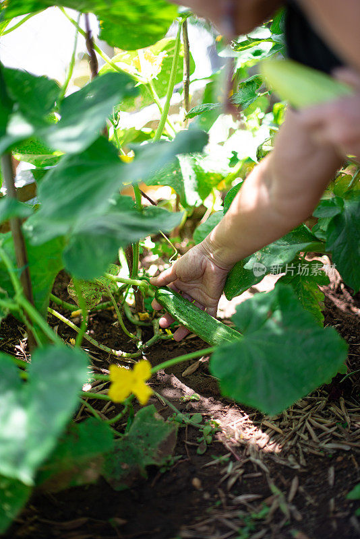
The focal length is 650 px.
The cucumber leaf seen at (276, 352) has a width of 6.8 inches.
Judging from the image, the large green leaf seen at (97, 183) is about 9.9 inches long.
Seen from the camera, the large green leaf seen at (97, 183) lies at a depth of 31.5 inches.
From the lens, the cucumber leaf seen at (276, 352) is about 35.4 inches away.
